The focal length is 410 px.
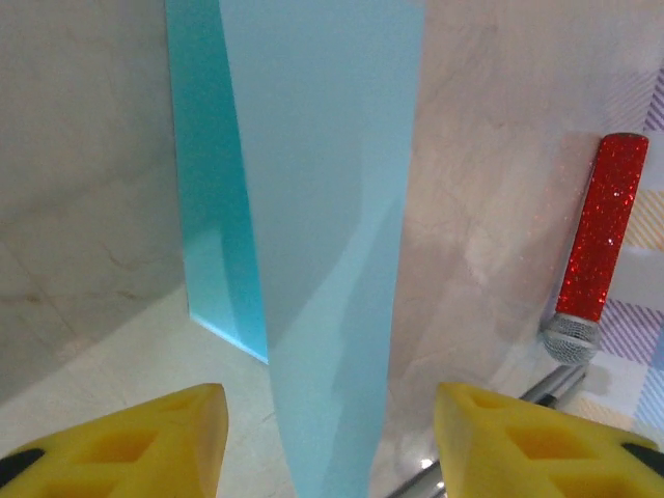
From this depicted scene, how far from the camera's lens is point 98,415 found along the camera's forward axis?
11.3cm

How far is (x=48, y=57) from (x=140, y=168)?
0.030 meters

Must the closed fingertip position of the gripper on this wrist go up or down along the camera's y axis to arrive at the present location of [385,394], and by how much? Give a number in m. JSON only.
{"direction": "down", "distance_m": 0.043}

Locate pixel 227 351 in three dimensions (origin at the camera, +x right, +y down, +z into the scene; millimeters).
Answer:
(-34, 35, 141)

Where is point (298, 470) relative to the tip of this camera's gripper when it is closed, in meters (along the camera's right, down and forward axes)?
(-0.013, 0.063, 0.087)

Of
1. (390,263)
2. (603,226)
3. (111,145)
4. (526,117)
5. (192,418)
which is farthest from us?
(603,226)

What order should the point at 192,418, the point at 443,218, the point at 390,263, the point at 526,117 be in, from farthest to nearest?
the point at 526,117 > the point at 443,218 > the point at 390,263 > the point at 192,418

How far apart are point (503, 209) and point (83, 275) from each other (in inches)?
10.09

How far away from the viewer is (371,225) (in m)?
0.174

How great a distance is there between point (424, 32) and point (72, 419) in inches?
7.53

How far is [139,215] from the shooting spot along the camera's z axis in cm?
10.9

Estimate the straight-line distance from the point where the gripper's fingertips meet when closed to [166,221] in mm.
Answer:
67

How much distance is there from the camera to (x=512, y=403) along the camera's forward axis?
77 mm

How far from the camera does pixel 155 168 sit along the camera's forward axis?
0.109 metres

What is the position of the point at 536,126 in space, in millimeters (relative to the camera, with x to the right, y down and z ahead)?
(150, -88, 287)

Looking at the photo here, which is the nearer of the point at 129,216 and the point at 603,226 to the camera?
the point at 129,216

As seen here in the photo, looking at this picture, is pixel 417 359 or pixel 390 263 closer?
pixel 390 263

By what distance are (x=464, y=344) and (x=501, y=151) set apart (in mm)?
132

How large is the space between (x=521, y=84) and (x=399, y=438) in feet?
0.763

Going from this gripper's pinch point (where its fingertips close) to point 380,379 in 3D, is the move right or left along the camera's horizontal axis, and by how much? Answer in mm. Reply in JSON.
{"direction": "right", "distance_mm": 27}

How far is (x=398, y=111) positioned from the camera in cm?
17.4

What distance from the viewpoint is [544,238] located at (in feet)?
1.166

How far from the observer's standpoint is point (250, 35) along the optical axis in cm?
11.1

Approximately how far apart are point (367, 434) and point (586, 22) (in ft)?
1.114

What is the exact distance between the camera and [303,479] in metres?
0.184

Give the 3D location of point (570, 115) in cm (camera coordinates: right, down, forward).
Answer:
(20.1, -11.1, 33.2)
